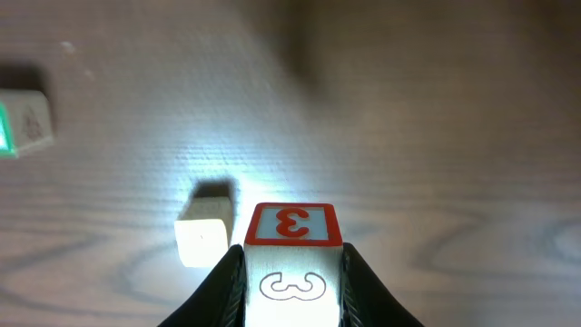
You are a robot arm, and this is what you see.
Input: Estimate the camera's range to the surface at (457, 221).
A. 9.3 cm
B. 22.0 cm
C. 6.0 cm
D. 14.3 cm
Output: B. 22.0 cm
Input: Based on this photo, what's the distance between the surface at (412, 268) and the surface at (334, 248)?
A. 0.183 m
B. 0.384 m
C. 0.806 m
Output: A. 0.183 m
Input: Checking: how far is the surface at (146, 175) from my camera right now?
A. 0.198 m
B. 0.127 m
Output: A. 0.198 m
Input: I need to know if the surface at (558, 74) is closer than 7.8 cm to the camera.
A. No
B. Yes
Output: A. No
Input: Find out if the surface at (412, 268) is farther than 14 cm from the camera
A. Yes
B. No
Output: A. Yes
